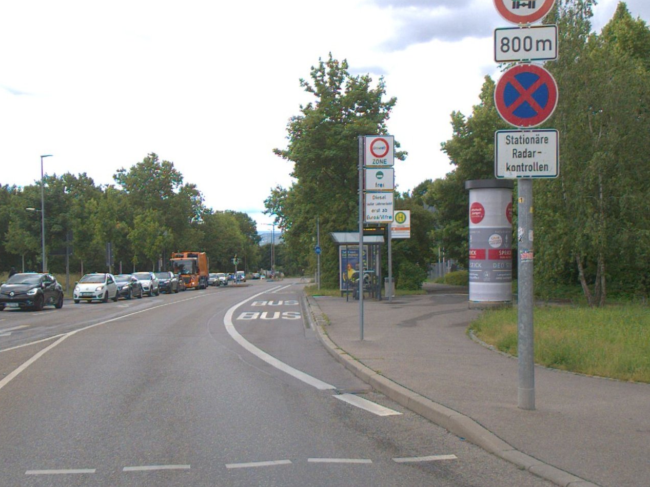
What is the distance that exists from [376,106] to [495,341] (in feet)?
90.1

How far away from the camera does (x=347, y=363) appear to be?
13.2m

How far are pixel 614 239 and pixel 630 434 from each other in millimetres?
17167

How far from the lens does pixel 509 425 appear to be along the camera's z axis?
7.55 meters

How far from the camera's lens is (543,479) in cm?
609

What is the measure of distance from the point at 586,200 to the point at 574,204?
1.86ft

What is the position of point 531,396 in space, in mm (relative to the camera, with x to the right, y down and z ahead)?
(2336, 1645, 9489)

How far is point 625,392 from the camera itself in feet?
33.3

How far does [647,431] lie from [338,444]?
286 centimetres

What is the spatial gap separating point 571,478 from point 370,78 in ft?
120

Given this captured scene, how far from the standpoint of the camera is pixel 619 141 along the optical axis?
22725 mm

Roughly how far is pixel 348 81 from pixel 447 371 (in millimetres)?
32823

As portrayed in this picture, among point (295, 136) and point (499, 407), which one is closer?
point (499, 407)

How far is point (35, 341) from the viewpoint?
17047mm

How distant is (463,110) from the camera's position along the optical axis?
4464cm

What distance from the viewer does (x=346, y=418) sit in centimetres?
851

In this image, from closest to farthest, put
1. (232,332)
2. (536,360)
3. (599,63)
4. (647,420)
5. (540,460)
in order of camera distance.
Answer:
1. (540,460)
2. (647,420)
3. (536,360)
4. (232,332)
5. (599,63)

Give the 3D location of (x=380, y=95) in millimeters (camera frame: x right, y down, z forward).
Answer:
(2816, -7165, 42205)

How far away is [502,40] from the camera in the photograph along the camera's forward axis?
25.3ft

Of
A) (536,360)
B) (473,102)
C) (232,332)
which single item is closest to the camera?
(536,360)

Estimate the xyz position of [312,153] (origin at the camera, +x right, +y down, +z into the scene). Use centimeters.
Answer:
(-61, -421, 4052)

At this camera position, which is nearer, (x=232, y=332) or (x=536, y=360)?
(x=536, y=360)

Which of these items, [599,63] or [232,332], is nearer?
[232,332]
